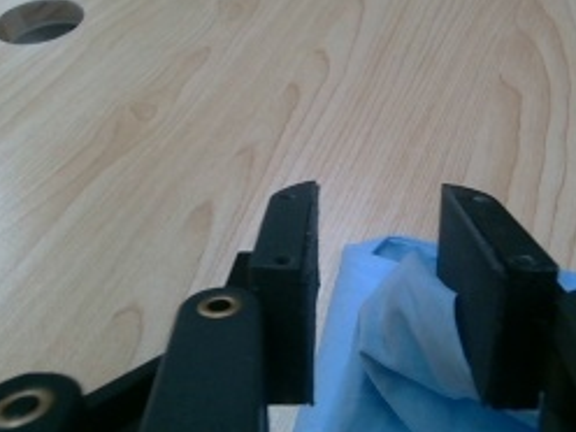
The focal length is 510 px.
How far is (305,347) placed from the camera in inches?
3.16

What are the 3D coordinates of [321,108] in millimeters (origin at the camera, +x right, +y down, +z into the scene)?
(17, -52, 243)

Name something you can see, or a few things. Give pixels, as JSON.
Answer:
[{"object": "shirt", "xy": [400, 379]}]

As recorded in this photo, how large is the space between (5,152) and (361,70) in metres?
0.172

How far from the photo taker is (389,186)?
0.209 metres

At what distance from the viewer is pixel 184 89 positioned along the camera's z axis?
25.7 cm

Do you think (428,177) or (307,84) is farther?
(307,84)

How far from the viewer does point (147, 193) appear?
214 mm

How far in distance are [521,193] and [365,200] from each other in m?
0.066

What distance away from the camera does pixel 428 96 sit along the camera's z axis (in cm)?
24.5

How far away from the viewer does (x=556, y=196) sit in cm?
20.1

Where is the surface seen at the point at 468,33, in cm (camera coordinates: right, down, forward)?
(10.3, -10.4, 27.6)

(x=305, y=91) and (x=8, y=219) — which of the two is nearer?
(x=8, y=219)

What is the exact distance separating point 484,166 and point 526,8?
0.471 feet

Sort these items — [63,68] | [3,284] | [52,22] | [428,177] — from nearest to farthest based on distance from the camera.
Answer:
1. [3,284]
2. [428,177]
3. [63,68]
4. [52,22]

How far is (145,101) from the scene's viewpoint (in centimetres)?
25.2

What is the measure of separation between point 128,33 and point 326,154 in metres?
0.149

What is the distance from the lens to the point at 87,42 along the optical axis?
11.29 inches
